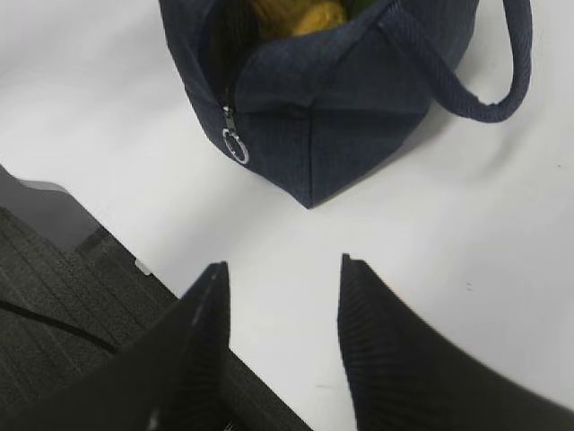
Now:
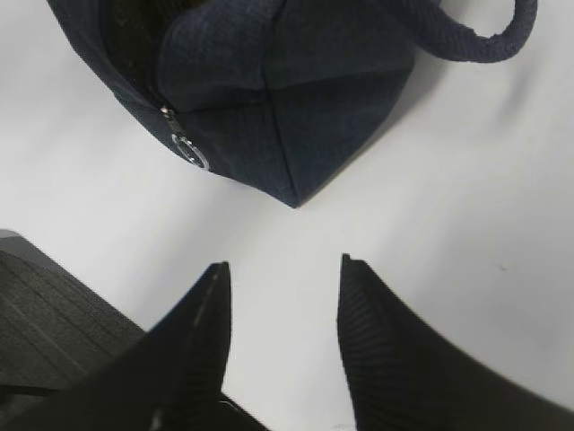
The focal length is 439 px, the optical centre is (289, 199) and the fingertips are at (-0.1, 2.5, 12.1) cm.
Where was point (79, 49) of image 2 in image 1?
[172, 48]
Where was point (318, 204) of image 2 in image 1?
[329, 209]
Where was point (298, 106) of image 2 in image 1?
[331, 126]
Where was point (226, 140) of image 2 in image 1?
[267, 142]
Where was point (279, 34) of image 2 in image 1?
[339, 72]
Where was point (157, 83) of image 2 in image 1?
[235, 88]
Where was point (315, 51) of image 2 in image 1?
[359, 89]
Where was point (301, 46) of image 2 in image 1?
[351, 84]
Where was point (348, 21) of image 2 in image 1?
[387, 73]
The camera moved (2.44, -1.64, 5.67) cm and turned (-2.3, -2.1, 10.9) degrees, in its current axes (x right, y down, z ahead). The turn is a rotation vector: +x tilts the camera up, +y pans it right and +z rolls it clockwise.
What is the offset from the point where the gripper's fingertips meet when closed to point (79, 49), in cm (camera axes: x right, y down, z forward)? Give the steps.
Match in image 1: (172, 48)
Lens distortion: small
Without the rotation = (172, 48) rotated by (2.3, 2.1, -10.9) degrees = (159, 53)
Shift in x = 159 - 79 = 80 px
Pixels from centre = 159 - 289 = -130 px
Depth = (focal length * move right - pixels from centre * move ahead) / shift = (439 * 2.44 - (-130) * 5.67) / 80 = (1071.16 - (-737.1)) / 80 = 1808.26 / 80 = 22.6 cm
Right of the camera ~ -10.7 cm
Down from the camera ~ -7.6 cm
Offset = (right, down, depth) - fingertips = (-10.7, -7.6, 22.6) - (-0.1, 2.5, 12.1) = (-10.6, -10.1, 10.5) cm
Between the fingers? no
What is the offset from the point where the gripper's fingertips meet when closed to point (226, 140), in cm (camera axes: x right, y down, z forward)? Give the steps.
Match in image 1: (267, 142)
Lens distortion: small
Without the rotation = (267, 142) rotated by (2.3, 2.1, -10.9) degrees = (271, 128)
Shift in x = 271 - 226 = 45 px
Pixels from centre = 271 - 289 = -18 px
Depth = (focal length * move right - pixels from centre * move ahead) / shift = (439 * 2.44 - (-18) * 5.67) / 45 = (1071.16 - (-102.06)) / 45 = 1173.22 / 45 = 26.1 cm
Right of the camera = (x - centre x) * depth / focal length = (226 - 289) * 26.1 / 439 = -3.7 cm
Down from the camera = (y - centre y) * depth / focal length = (140 - 199) * 26.1 / 439 = -3.5 cm
Offset = (right, down, depth) - fingertips = (-3.7, -3.5, 26.1) - (-0.1, 2.5, 12.1) = (-3.6, -6.0, 14.0) cm
Between the fingers? no
